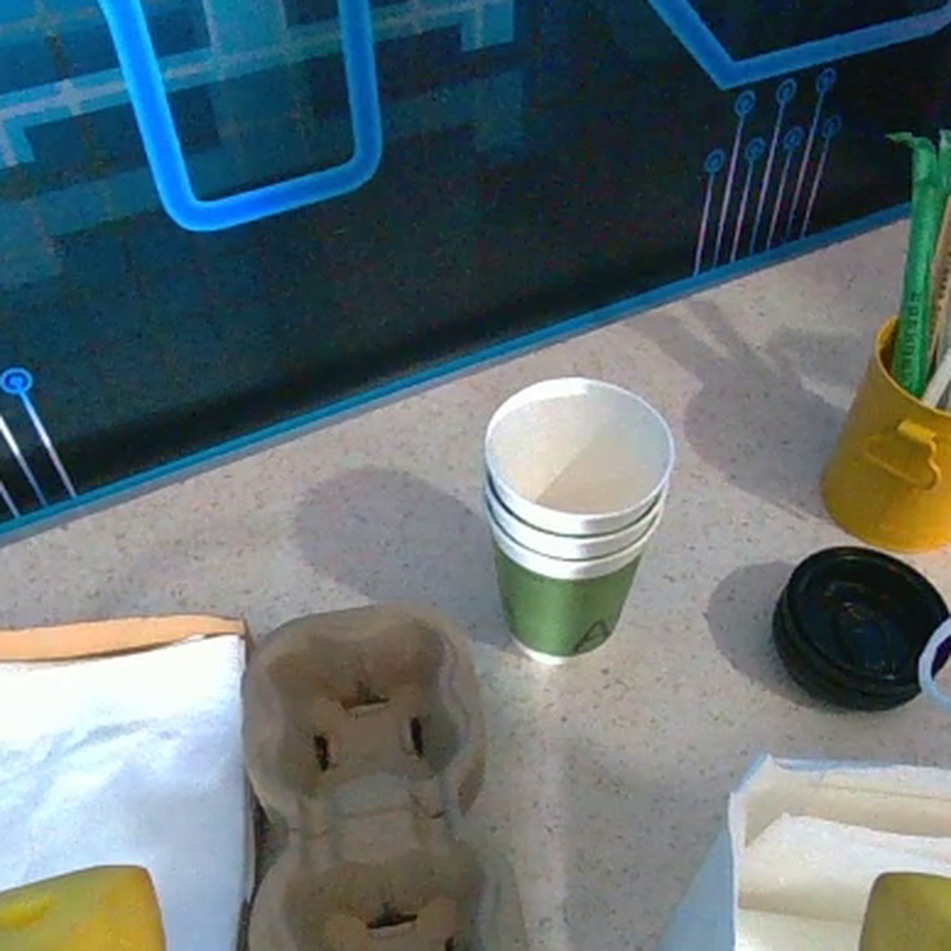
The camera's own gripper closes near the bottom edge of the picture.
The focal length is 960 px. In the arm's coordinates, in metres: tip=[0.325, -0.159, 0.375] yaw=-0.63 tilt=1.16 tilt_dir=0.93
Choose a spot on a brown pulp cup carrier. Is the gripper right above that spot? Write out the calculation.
Brown pulp cup carrier: at (388, 939)
Spot straight below the gripper: below the picture
Gap right in the picture ≈ -0.043 m
Gap up in the picture ≈ 0.102 m
Picture right, in the arm's axes = (cos(yaw), sin(yaw)) = (cos(-0.63), sin(-0.63)) = (0.808, -0.589)
Picture up, in the arm's axes = (-sin(yaw), cos(yaw)) = (0.589, 0.808)
Move = gap right * picture right + gap up * picture up = -0.043 * (0.808, -0.589) + 0.102 * (0.589, 0.808) = (0.025, 0.108) m
Goal = tip + move = (0.325, -0.159) + (0.025, 0.108) = (0.350, -0.051) m
Length of the move = sqrt(0.025^2 + 0.108^2) = 0.111 m
Lined up (within 0.02 m)? 0.111 >= 0.02, so no
